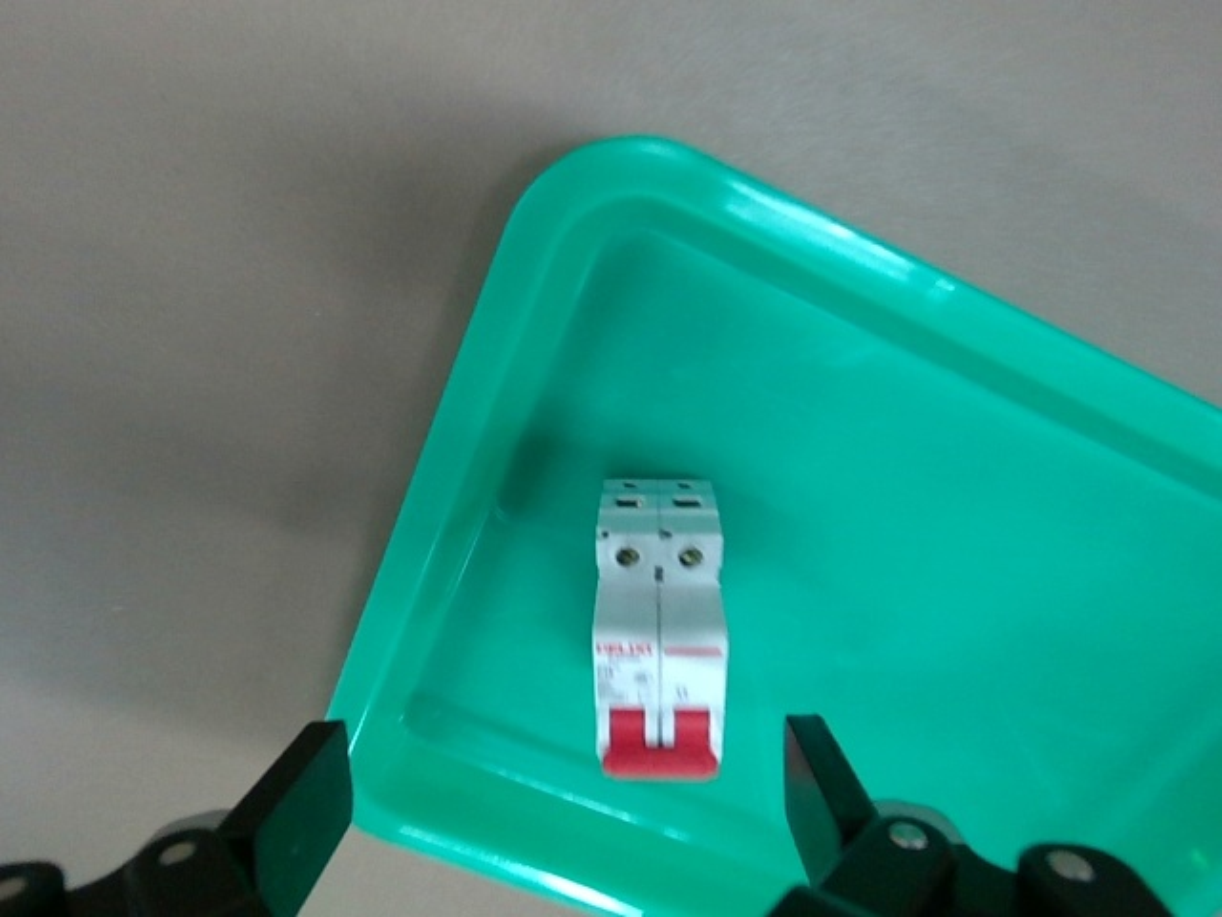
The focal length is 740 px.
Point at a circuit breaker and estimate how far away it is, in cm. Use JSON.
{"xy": [659, 627], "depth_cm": 19.1}
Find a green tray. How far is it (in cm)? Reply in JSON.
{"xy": [955, 478], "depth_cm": 23.8}
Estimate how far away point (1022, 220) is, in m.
0.209
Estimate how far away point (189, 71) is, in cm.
20.3
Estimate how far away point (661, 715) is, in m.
0.196
